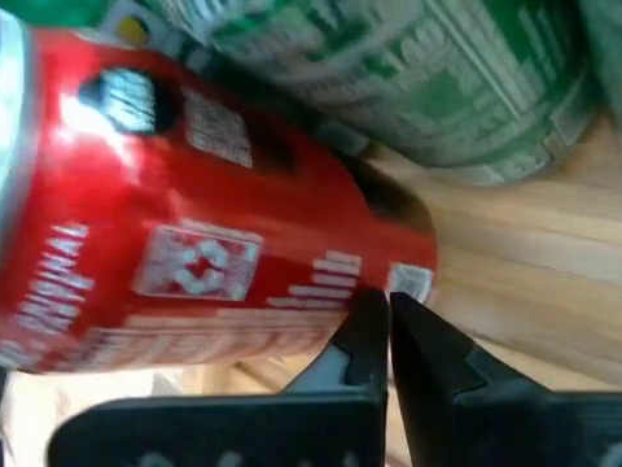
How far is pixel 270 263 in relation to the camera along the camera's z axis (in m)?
0.09

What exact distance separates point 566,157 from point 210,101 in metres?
0.11

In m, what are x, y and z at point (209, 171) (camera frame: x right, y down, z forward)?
(-0.018, -0.011, 0.078)

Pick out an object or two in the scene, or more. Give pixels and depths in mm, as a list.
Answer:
- red can (193, 247): 76 mm

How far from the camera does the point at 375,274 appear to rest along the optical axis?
0.11 meters

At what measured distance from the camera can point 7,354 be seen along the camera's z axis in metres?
0.07

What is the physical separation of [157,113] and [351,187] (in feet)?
0.16

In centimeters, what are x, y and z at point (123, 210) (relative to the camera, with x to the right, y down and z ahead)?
(-2.8, -0.3, 6.8)

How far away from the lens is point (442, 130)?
0.09 meters

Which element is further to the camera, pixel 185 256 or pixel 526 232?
pixel 526 232

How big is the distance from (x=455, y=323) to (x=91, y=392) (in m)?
0.28

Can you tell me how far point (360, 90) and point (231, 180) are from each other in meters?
0.03

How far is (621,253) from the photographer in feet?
0.36

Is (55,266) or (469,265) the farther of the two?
(469,265)

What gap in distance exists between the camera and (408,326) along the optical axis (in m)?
0.08

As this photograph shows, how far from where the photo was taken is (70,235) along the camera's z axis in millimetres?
66

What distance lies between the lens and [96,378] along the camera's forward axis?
30.8 centimetres

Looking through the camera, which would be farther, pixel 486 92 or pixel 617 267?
pixel 617 267
